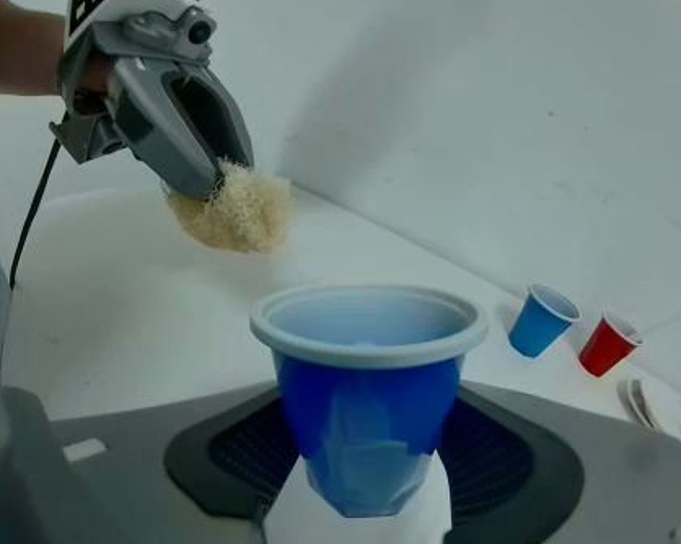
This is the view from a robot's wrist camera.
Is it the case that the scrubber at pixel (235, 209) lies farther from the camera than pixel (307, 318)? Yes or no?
Yes.
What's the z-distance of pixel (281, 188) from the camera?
Close to 0.129 metres.
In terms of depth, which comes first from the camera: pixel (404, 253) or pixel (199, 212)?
Pretty sure it's pixel (199, 212).
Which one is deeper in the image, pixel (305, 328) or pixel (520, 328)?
Pixel (520, 328) is deeper.
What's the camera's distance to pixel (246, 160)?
It's 0.164 metres away.
